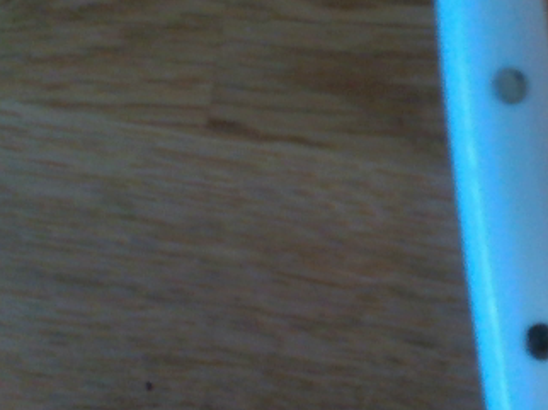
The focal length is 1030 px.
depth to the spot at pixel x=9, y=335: 156 mm
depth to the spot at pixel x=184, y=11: 158 mm
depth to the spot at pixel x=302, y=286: 154 mm
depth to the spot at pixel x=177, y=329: 155 mm
